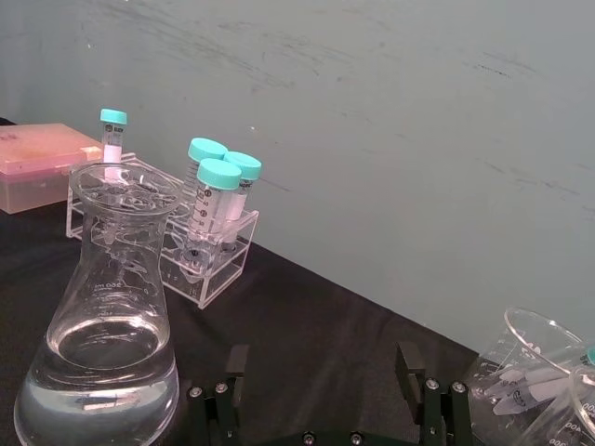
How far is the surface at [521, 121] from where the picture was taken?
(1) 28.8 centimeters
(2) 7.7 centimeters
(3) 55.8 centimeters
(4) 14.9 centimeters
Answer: (3)
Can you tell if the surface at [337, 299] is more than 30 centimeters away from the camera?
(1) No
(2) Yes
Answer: (2)
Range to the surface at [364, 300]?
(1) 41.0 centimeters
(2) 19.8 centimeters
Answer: (1)
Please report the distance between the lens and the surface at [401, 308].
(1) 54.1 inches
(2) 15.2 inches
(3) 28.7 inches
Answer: (3)
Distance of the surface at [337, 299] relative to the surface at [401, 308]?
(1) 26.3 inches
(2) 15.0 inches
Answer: (2)
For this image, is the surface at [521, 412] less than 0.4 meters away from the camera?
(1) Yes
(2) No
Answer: (1)
